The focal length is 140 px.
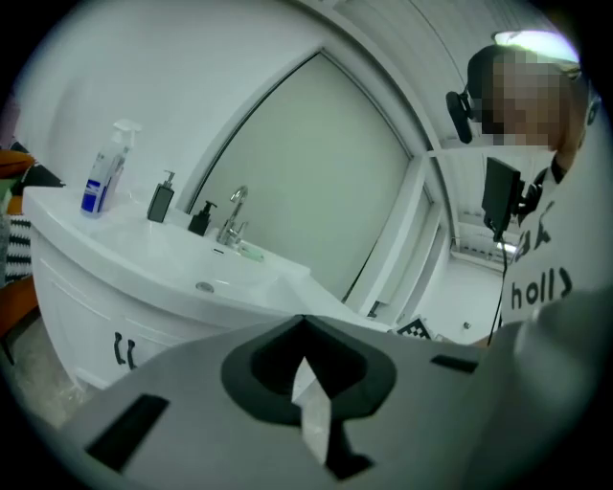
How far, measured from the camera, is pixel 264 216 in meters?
0.885

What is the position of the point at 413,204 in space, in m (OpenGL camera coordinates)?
(1.195, 0.458, -1.359)

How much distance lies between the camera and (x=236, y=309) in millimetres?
221

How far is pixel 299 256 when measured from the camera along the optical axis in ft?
3.550

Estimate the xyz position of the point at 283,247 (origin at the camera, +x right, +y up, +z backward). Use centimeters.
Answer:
(-15.3, -1.5, -100.4)

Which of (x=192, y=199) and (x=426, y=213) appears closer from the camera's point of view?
(x=192, y=199)

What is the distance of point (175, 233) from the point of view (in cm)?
42.7

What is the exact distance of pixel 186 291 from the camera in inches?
7.12

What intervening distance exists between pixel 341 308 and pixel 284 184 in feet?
2.575

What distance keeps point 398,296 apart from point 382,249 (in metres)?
1.121

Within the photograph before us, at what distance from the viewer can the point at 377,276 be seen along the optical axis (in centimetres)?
132.2

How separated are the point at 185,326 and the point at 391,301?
248.4cm

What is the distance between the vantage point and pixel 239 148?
70.4cm

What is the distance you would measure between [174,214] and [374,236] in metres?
1.579

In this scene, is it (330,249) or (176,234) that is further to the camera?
(330,249)

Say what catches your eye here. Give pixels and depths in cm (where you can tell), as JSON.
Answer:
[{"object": "spray bottle", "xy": [103, 177]}, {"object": "faucet", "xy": [232, 215], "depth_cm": 56.3}]

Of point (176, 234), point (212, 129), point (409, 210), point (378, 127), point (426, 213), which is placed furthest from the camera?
point (426, 213)

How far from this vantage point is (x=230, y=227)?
56.3 centimetres
